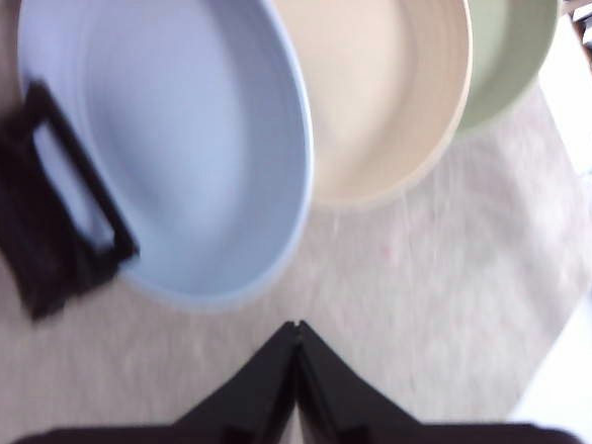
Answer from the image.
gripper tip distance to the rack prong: 20.8cm
